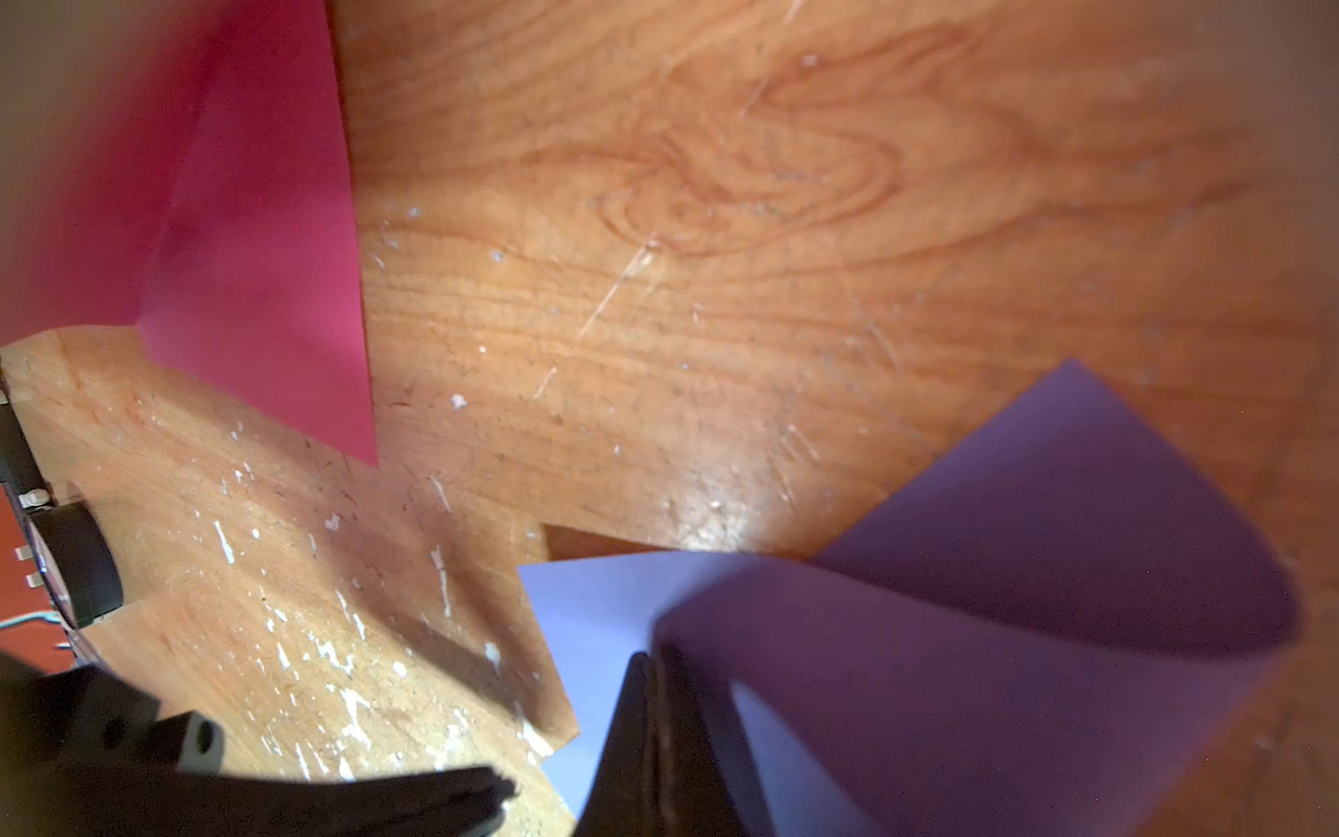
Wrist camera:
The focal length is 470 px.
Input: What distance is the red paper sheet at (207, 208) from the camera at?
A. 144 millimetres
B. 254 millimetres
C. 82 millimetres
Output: A. 144 millimetres
